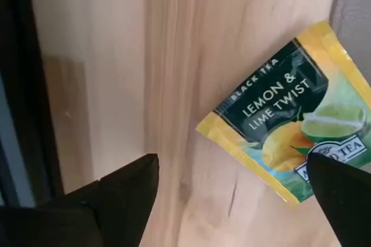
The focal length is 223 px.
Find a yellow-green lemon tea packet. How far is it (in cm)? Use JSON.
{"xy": [303, 117], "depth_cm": 9.2}
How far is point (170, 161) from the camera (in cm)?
11.0
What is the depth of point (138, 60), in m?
0.087
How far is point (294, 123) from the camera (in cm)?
9.4
